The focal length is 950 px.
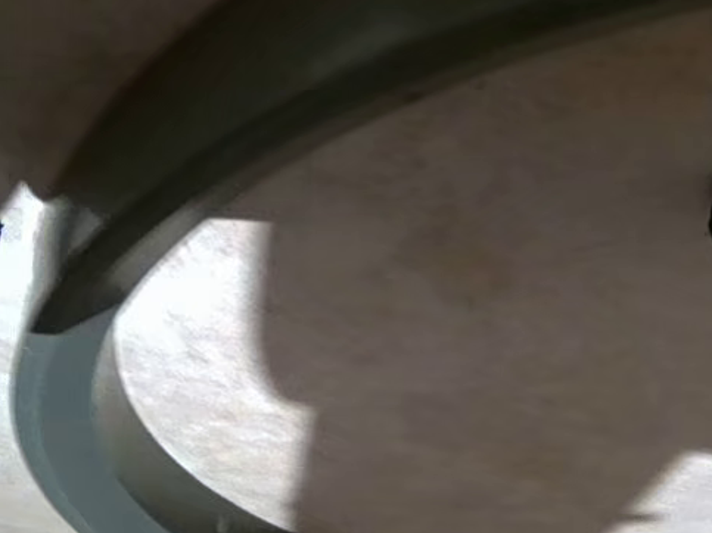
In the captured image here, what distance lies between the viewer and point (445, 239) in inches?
5.37

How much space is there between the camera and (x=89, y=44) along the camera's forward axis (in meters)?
0.112

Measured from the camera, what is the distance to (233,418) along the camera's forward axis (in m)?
0.188

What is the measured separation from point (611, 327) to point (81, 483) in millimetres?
101

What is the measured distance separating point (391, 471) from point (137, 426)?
0.183 feet

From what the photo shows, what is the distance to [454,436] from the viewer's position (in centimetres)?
19.1

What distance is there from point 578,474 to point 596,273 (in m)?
0.076

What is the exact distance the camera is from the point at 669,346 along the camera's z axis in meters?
0.161

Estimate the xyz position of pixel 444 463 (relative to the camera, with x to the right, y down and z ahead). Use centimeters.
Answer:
(1.8, 4.1, 20.2)

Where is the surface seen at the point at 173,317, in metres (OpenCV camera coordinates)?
(-0.031, 0.008, 0.156)

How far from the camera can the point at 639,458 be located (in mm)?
198

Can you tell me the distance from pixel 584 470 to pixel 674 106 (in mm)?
109

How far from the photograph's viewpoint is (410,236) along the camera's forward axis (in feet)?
0.446

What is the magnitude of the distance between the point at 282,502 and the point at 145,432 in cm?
4.6

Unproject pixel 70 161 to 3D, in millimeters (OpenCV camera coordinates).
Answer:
(-40, -15, 128)

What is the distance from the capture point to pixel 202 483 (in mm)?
216

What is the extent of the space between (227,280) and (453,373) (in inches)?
1.84

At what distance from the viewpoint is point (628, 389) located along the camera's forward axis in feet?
0.567
